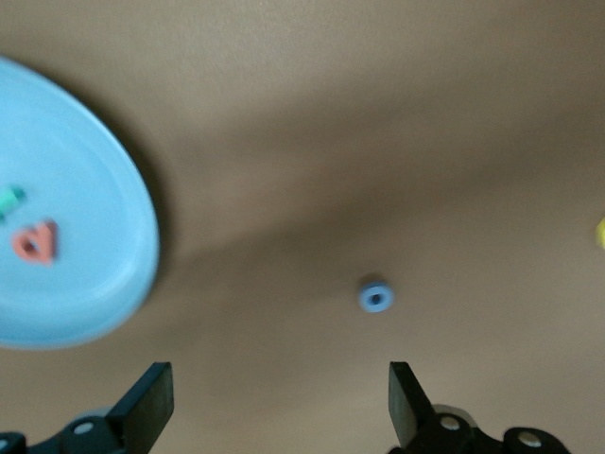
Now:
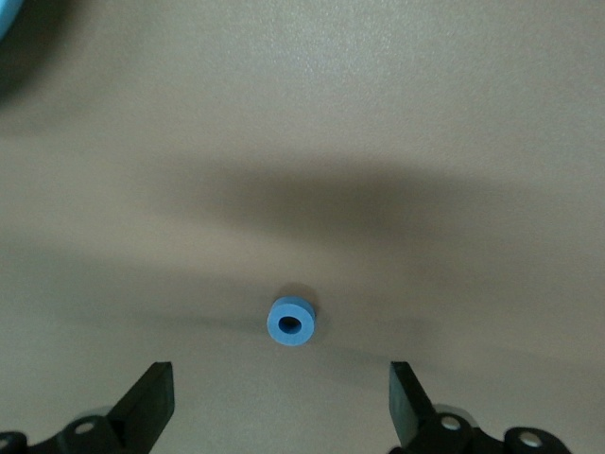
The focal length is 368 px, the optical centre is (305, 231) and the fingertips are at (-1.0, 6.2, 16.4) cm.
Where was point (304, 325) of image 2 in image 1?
[386, 296]
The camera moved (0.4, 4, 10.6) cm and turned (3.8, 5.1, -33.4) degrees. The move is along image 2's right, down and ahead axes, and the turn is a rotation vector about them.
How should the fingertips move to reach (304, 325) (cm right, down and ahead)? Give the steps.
Match in image 1: (386, 296)
Lens distortion: small, but the parallax is too slight for a reliable depth
Estimated depth ~ 18.6 cm
Right of the camera = (x - centre x) * depth / focal length = (304 - 305) * 18.6 / 368 = -0.1 cm
Down from the camera = (y - centre y) * depth / focal length = (325 - 231) * 18.6 / 368 = 4.8 cm
Offset = (right, down, depth) - fingertips = (-0.1, 4.8, 18.6) - (-1.0, 6.2, 16.4) = (0.9, -1.4, 2.2) cm
Between the fingers? no
